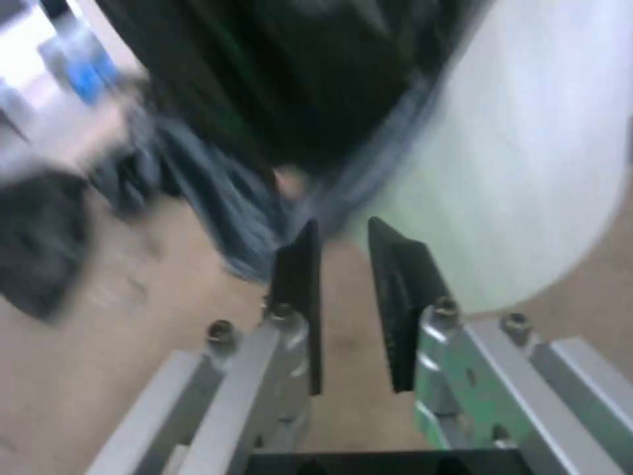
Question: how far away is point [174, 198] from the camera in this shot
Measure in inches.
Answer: 34.0 inches

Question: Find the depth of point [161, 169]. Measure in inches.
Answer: 33.1 inches

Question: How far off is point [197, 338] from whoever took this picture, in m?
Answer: 0.581 meters

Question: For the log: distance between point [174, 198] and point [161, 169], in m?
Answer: 0.064 meters

